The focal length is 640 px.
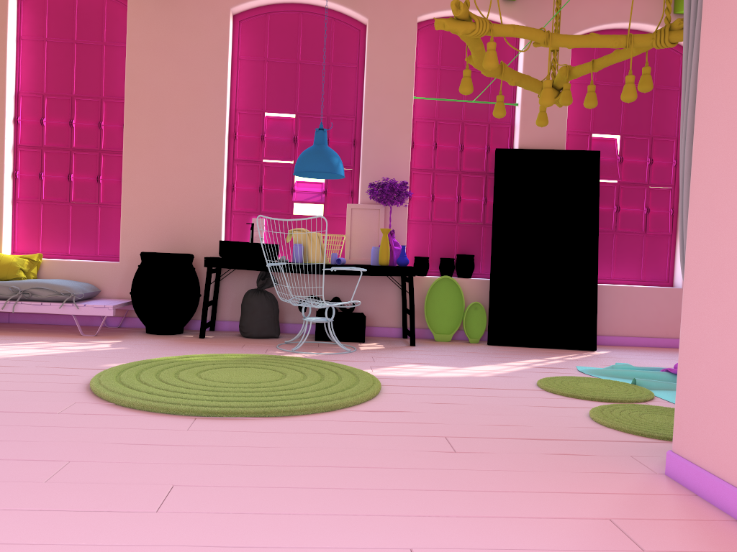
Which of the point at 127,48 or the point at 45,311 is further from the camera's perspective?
the point at 127,48

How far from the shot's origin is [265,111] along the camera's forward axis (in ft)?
23.7

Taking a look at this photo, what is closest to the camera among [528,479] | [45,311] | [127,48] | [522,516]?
[522,516]

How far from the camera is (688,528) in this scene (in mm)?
2239

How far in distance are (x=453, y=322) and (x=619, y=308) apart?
1984 millimetres

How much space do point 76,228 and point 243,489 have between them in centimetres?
565

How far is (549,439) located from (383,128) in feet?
15.2

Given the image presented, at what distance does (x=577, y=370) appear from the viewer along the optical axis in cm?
555

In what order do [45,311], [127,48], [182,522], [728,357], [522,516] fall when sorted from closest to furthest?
[182,522] < [522,516] < [728,357] < [45,311] < [127,48]

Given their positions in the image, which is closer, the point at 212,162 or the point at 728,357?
the point at 728,357

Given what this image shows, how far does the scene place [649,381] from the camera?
15.9 ft

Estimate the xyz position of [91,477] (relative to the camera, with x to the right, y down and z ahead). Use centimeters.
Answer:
(-107, 75, 246)

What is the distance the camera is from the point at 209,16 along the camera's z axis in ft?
22.7

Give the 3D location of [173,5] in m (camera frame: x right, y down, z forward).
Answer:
(-2.10, -3.00, 6.89)

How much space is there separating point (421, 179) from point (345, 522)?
5.66 meters

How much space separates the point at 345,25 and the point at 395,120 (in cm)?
125

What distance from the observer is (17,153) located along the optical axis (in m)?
7.04

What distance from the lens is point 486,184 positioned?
24.4 feet

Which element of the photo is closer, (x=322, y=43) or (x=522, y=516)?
(x=522, y=516)

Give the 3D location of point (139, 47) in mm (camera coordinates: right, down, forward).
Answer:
(-2464, -2551, 6882)

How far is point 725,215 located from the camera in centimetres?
251

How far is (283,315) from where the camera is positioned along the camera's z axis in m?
7.13

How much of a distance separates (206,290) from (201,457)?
3794 millimetres
